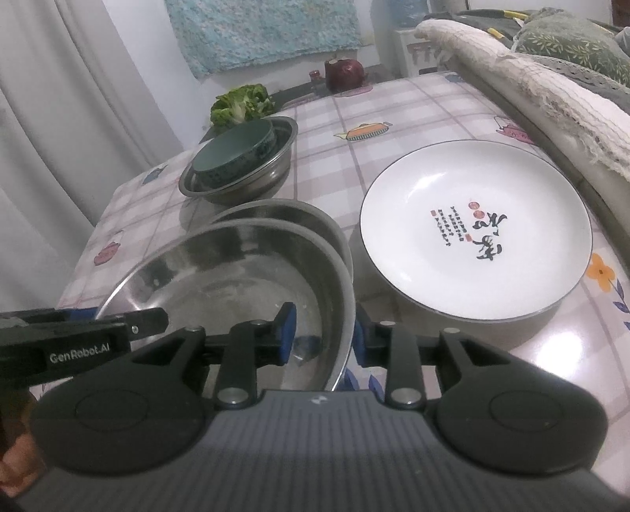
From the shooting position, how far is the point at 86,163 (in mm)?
1138

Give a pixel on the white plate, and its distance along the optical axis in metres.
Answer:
(471, 228), 0.210 metres

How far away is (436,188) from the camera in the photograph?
0.812 ft

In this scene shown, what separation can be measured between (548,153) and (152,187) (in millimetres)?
650

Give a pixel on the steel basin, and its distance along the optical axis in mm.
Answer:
[244,275], 196 mm

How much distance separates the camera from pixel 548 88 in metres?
0.250

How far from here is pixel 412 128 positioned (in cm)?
34.9

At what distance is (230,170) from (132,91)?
1.643 meters

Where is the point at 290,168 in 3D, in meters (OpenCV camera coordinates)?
(-0.037, -0.094, 0.369)

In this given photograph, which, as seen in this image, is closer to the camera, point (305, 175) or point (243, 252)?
point (243, 252)

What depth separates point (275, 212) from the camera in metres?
0.258

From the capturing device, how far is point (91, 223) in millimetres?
1170

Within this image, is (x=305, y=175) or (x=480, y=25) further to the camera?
(x=480, y=25)

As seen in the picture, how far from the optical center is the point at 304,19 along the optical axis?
1.559m

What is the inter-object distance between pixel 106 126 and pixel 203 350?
1.845 m

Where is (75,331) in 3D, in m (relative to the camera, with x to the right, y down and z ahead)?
(-0.112, 0.042, 0.096)

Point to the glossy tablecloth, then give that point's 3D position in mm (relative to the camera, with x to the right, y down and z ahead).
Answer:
(559, 347), at (156, 69, 134)

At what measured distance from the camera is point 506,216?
0.671ft

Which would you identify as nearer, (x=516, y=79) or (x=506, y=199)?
(x=506, y=199)

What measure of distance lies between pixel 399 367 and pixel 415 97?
1.487ft
